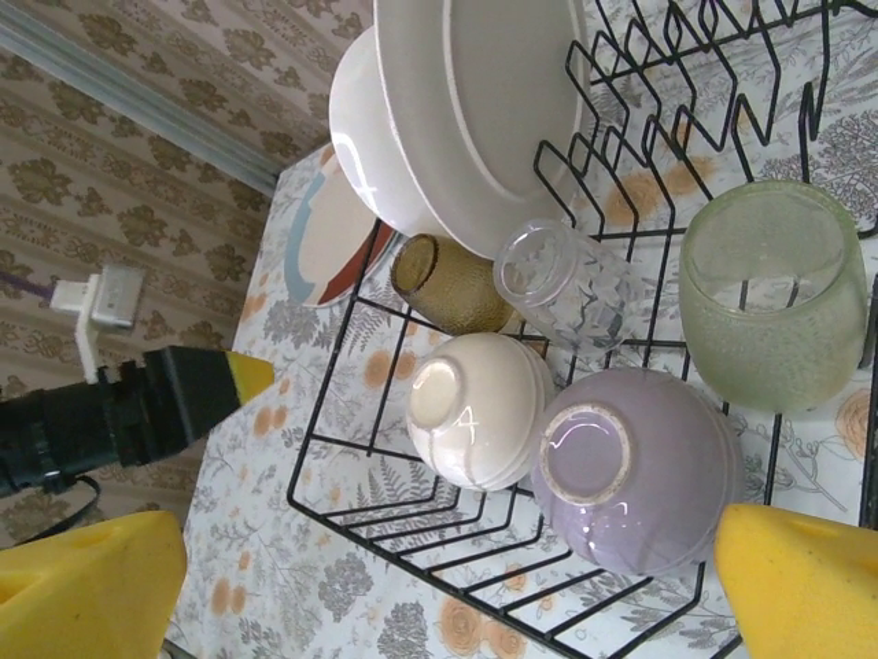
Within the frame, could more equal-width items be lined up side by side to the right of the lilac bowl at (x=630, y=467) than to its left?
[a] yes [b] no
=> b
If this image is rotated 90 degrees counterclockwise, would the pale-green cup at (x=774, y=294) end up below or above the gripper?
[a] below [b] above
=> b
